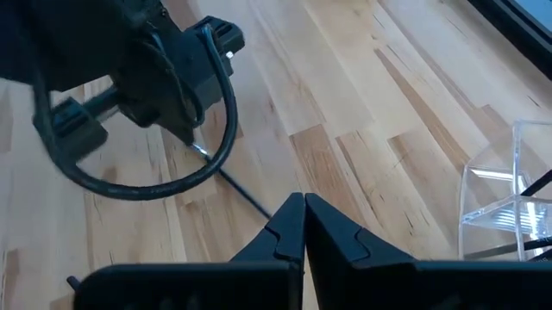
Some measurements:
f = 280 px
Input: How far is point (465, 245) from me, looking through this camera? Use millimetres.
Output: About 237 millimetres.
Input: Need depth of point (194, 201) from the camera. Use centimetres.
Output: About 28.2 centimetres.
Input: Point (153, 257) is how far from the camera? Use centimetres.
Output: About 26.3 centimetres.
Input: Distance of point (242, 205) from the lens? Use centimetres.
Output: About 27.4 centimetres.
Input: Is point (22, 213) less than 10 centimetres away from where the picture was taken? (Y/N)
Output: N.
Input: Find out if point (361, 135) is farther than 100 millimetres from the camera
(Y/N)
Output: Y.
